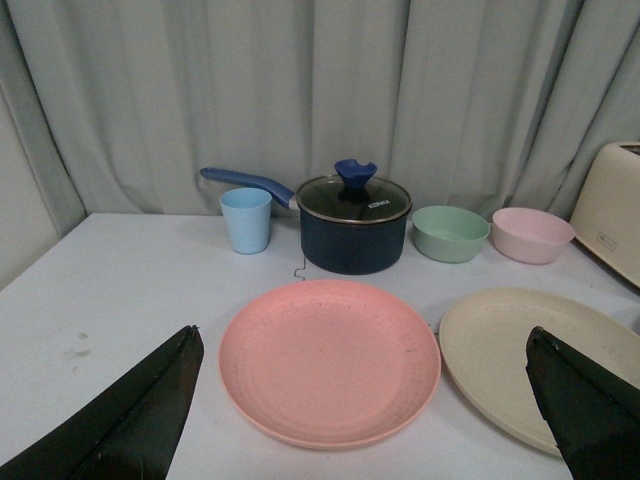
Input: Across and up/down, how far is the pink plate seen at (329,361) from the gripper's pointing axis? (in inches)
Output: right by 0.1, down by 10.1
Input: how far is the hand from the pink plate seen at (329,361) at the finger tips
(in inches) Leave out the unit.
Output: 13.7
